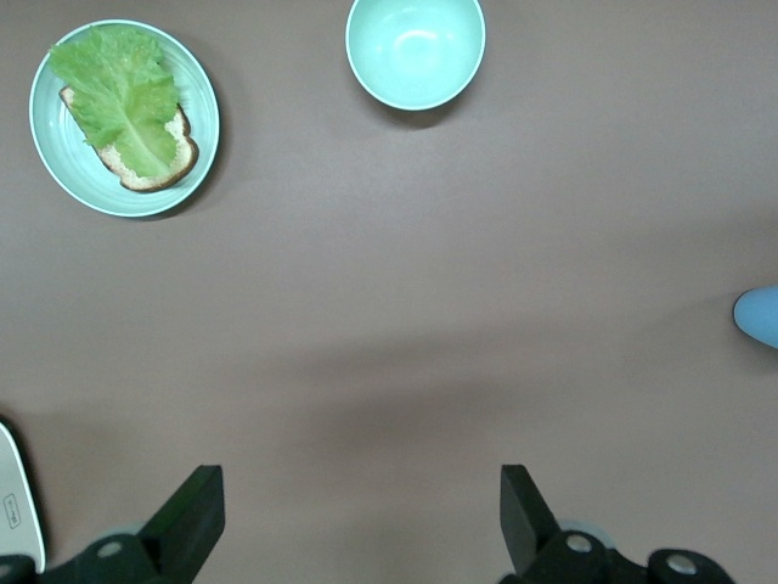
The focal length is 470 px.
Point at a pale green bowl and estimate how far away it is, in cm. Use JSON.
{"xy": [413, 50], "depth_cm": 49.0}
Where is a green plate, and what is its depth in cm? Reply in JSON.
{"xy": [73, 183], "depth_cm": 50.2}
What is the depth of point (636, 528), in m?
0.571
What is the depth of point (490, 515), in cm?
57.0
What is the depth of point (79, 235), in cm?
52.6
